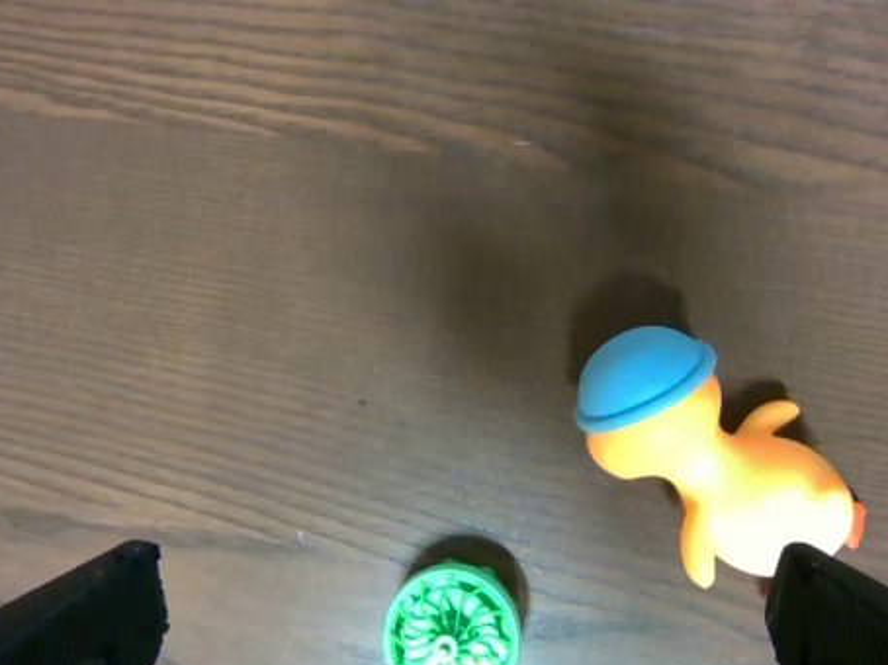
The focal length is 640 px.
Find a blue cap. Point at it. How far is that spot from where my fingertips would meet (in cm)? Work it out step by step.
Where the fingertips would meet: pixel (450, 578), depth ≈ 9.5 cm
Blue cap: pixel (650, 364), depth ≈ 21.4 cm
Forward = object depth − fingertip depth = 21.4 − 9.5 = 11.9 cm
Right of the fingertips ≈ 6.6 cm
Down from the fingertips ≈ -3.0 cm
Distance = √(forward² + right² + down²) = √(11.9² + 6.6² + (-3.0)²) = 13.9 cm
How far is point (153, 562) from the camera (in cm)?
9.5
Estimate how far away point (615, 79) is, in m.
0.282
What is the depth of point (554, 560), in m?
0.256
